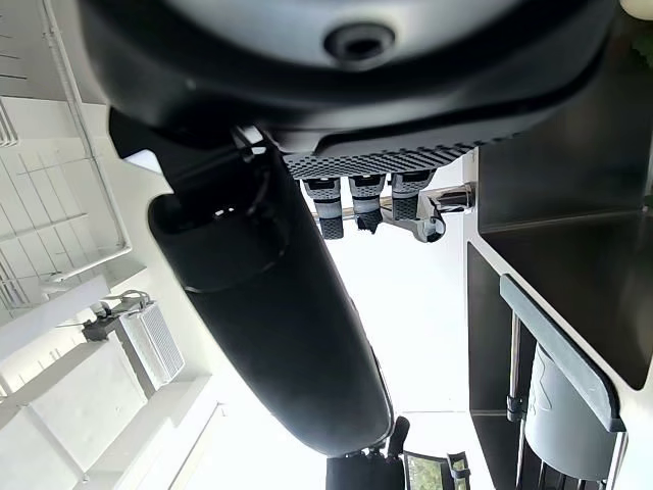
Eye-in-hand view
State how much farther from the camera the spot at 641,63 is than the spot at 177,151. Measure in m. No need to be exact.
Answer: Looks like 0.25 m.
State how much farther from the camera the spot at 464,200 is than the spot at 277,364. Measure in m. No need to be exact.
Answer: Looks like 0.34 m.
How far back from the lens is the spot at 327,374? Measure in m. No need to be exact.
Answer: Roughly 0.07 m from the viewpoint.
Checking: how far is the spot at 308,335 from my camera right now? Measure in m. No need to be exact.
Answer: Depth: 0.07 m.
